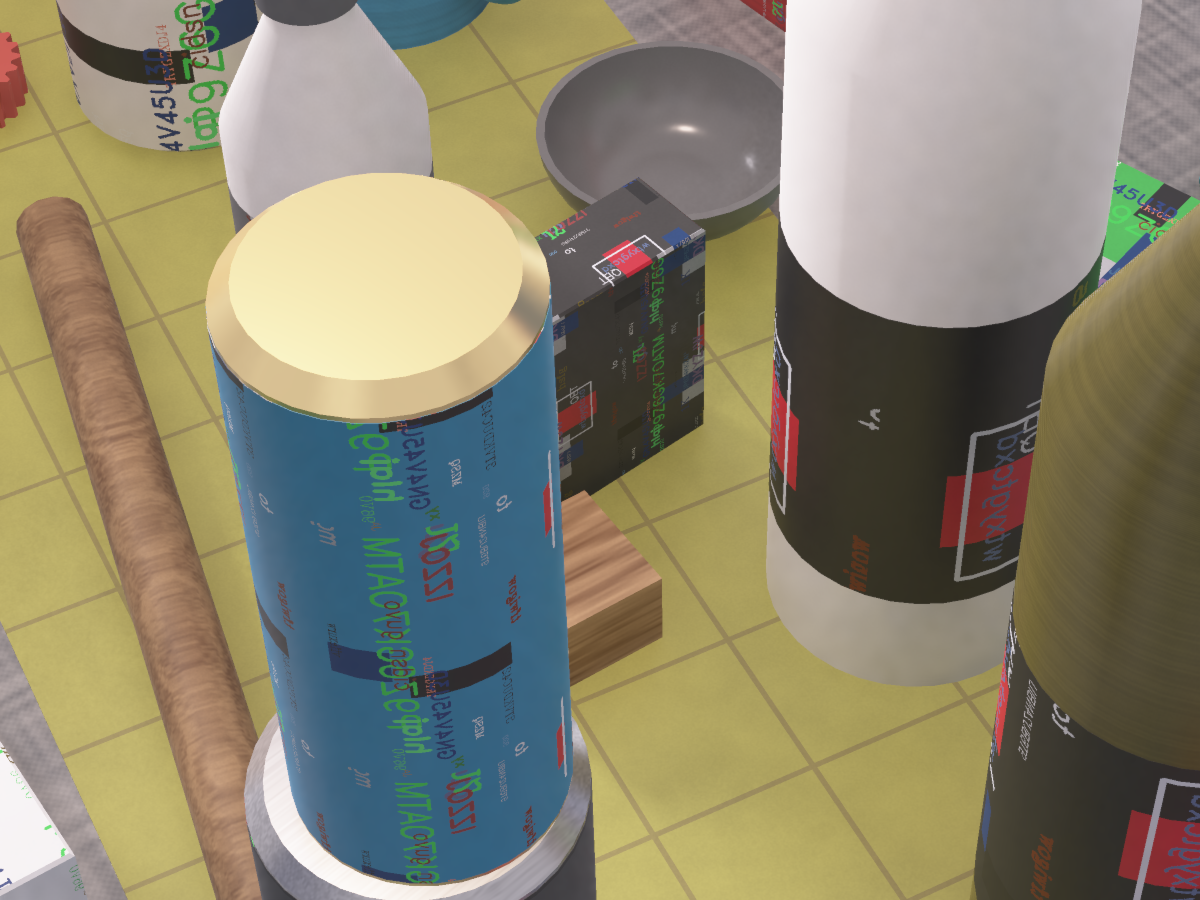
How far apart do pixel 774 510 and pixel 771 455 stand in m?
0.018

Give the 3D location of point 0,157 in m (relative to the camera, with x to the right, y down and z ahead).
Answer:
(-0.216, -0.105, 1.008)

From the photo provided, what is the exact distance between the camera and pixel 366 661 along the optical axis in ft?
1.501

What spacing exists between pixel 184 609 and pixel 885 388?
0.747 ft

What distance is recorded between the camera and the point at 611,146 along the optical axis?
996 millimetres

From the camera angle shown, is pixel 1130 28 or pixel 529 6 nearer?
pixel 1130 28

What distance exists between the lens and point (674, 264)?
0.848 metres

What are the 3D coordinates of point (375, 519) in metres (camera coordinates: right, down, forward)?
(-0.034, 0.011, 0.430)

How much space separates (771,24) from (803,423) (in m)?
0.307

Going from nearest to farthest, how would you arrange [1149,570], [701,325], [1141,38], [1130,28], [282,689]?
[282,689]
[1149,570]
[1130,28]
[701,325]
[1141,38]

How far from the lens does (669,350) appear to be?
87.4cm

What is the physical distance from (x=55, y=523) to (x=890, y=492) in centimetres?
27.9

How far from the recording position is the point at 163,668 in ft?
2.705

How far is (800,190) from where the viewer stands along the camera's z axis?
725mm

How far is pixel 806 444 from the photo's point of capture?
788mm

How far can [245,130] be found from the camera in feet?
2.617

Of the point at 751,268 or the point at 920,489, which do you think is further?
the point at 751,268

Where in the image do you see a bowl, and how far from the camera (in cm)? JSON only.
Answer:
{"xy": [668, 131], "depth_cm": 100.1}
